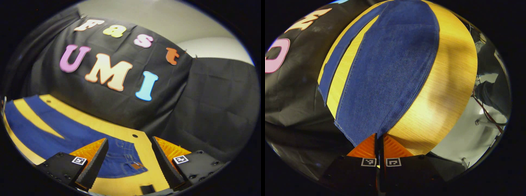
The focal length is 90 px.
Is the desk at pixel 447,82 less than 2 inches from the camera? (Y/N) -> N.
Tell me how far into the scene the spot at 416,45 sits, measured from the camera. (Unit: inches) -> 4 inches.
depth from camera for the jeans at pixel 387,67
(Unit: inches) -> 5 inches.
